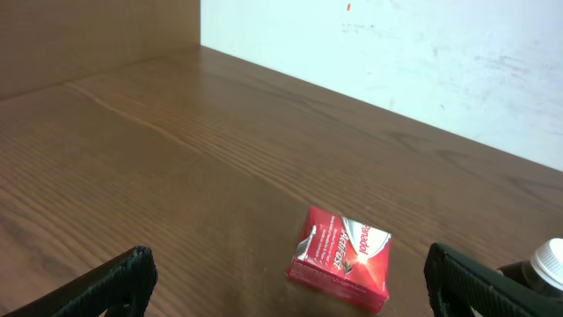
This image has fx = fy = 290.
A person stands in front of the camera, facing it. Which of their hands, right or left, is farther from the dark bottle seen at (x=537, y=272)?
right
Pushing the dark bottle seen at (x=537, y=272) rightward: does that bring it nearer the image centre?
no
